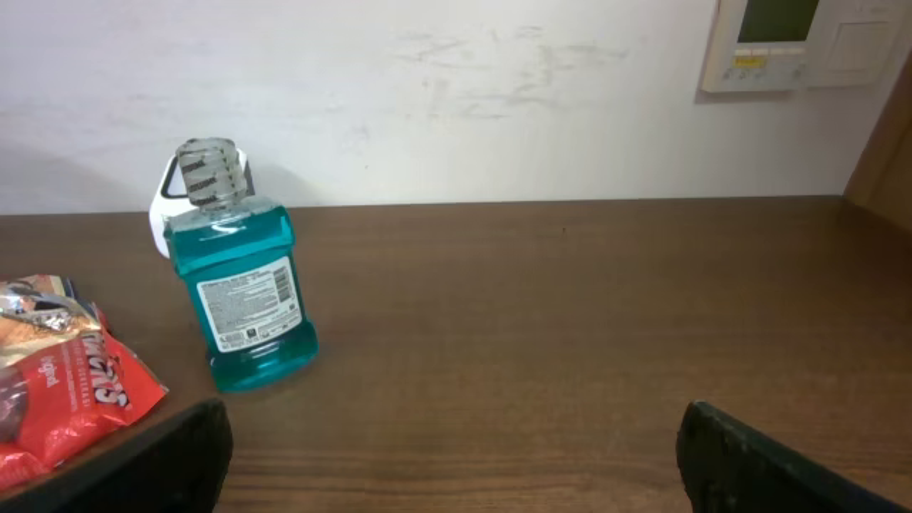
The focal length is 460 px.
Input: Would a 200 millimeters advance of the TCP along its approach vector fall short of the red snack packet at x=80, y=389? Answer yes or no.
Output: No
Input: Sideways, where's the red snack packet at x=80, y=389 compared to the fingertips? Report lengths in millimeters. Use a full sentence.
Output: To line the gripper up with the red snack packet at x=80, y=389, it needs to move 239 millimeters left.
